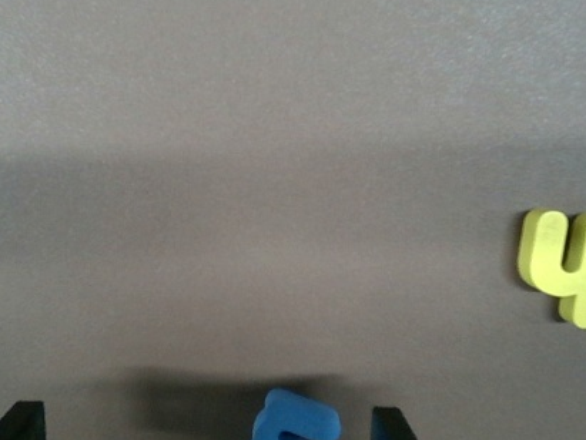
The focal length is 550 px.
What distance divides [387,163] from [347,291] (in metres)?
0.040

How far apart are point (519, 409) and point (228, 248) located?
0.103 meters

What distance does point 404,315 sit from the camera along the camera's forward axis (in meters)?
0.169

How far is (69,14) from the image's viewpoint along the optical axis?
0.490ft

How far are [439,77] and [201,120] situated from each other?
6.8cm

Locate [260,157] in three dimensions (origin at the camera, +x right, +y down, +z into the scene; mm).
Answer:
(-10, -18, 159)

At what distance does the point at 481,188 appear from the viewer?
0.164 meters

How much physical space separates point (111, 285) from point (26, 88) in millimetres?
62

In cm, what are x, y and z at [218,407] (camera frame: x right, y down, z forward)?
(-2.3, 5.9, 17.1)

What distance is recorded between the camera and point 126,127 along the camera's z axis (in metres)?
0.155

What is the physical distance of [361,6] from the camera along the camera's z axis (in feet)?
0.504

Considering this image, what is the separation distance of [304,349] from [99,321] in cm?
6.3

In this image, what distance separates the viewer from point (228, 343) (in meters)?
0.168

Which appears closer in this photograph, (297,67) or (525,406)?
(297,67)

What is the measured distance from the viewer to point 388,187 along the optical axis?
0.533ft

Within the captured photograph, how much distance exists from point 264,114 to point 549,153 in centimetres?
8.2

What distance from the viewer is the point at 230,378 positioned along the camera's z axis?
170 mm

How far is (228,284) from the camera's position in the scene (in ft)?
0.541

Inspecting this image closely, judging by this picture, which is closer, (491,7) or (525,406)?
(491,7)

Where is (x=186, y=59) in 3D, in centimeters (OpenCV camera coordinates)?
(-3.0, -4.5, 15.3)
